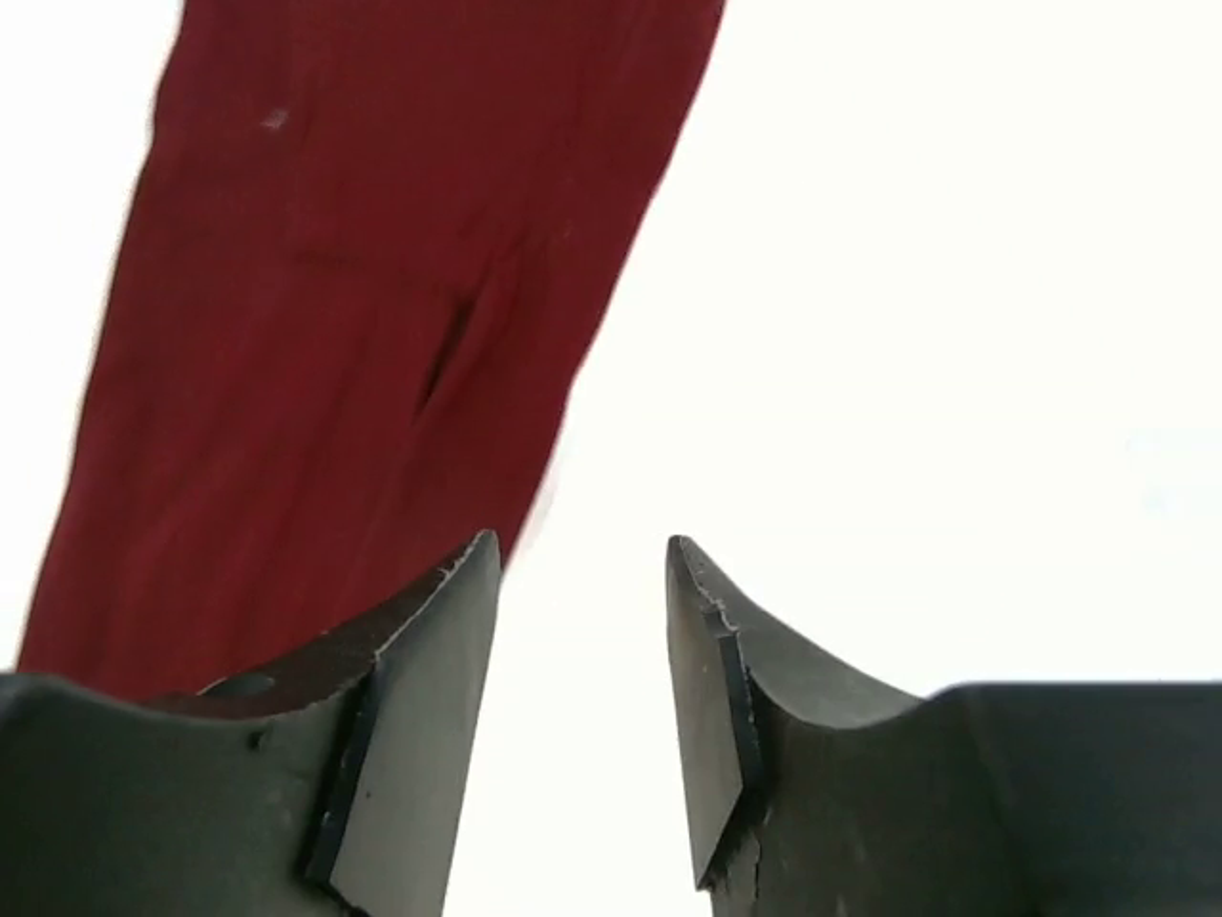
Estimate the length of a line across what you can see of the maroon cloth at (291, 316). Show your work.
Real span ≈ 22.8 cm
Opposite edges: (118, 274), (570, 385)
Span in pixels = √((570 - 118)² + (385 - 274)²) = 465 px
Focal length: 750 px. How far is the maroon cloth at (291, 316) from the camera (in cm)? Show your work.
Distance from the camera = focal length · real span / span in pixels = 750 · 22.8 / 465 = 36.8 cm
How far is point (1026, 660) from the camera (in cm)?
34.5
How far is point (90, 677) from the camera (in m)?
0.365
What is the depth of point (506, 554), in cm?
35.6
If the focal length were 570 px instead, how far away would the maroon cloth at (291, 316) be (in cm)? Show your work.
Distance from the camera = focal length · real span / span in pixels = 570 · 22.8 / 465 = 27.9 cm
